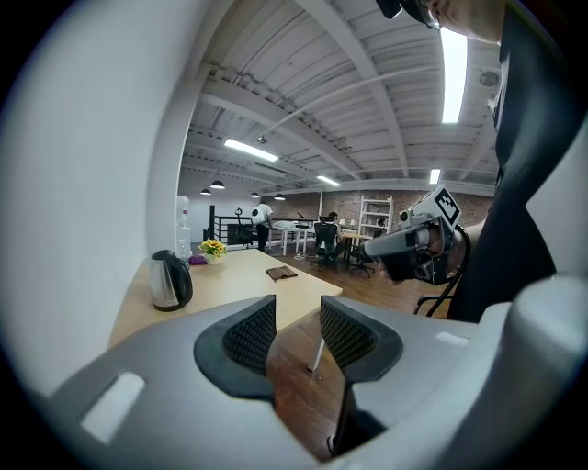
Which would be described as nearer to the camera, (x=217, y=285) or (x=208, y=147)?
(x=217, y=285)

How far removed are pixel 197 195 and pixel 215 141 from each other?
8.390 ft

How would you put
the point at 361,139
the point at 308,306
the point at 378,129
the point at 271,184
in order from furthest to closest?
the point at 271,184, the point at 361,139, the point at 378,129, the point at 308,306

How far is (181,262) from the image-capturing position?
15.88 inches

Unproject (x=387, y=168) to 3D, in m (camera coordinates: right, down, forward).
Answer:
(2.738, -1.902, 3.491)

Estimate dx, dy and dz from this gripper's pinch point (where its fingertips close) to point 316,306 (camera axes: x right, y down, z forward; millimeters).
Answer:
(84, 273, 452)

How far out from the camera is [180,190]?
4305 mm

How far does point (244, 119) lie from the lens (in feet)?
7.24

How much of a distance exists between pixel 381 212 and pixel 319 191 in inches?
98.44

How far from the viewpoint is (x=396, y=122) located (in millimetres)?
1502

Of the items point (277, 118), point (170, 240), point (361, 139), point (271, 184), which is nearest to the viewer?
point (170, 240)

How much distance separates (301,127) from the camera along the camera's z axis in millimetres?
2301

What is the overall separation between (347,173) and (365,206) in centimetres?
137.6

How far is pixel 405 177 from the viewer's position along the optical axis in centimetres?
380.9

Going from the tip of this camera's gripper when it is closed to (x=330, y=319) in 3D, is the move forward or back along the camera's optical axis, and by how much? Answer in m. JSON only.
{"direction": "back", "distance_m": 0.024}

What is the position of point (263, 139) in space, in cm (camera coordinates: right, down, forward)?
(-58.0, -165.5, 219.1)

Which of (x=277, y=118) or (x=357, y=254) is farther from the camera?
(x=357, y=254)

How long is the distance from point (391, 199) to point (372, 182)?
983 millimetres

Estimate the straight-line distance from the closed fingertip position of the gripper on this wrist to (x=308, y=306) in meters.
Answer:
0.53

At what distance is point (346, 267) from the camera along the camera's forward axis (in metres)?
3.18

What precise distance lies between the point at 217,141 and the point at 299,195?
11.640 feet

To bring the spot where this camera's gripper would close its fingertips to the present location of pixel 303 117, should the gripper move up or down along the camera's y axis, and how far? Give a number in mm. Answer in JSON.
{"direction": "up", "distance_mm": 2215}

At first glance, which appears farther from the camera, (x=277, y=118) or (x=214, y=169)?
(x=214, y=169)

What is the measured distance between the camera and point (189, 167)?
4141 mm

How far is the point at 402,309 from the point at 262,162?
198.49 inches

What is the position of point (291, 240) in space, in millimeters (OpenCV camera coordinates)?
(-144, 343, 5207)

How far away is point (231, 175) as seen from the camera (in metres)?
4.94
